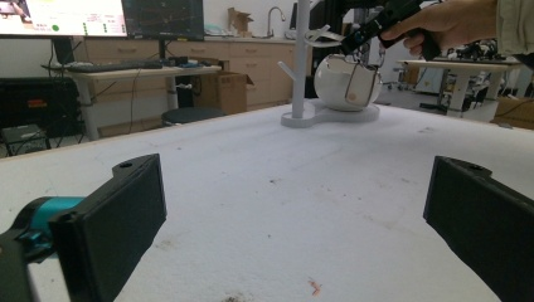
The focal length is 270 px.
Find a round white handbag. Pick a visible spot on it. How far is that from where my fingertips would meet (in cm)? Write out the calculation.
Where the fingertips would meet: pixel (290, 169), depth ≈ 11.4 cm
Round white handbag: pixel (346, 81), depth ≈ 51.0 cm
Ahead = object depth − fingertip depth = 51.0 − 11.4 = 39.6 cm
Right of the fingertips ≈ 13.9 cm
Down from the fingertips ≈ -13.8 cm
Total distance = √(ahead² + right² + down²) = √(39.6² + 13.9² + (-13.8)²) = 44.2 cm
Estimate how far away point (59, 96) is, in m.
2.054
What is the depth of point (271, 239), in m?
0.205
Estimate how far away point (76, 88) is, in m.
2.118
